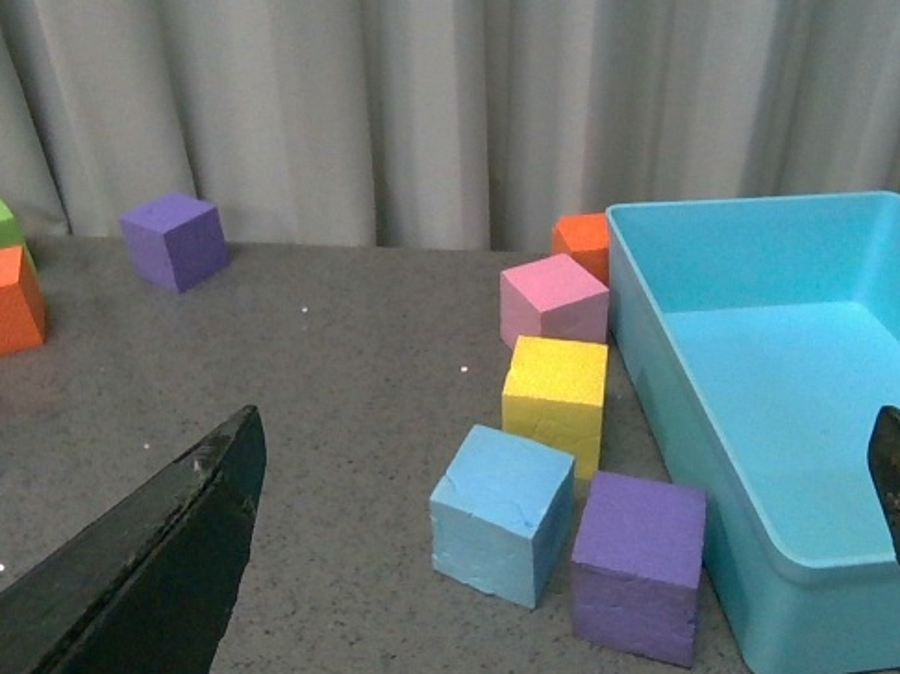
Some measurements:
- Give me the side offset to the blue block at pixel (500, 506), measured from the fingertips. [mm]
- 4 millimetres to the left
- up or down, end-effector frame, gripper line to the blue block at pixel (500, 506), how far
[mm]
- 223 millimetres down
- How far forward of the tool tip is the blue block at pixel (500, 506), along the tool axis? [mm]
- ~183 millimetres
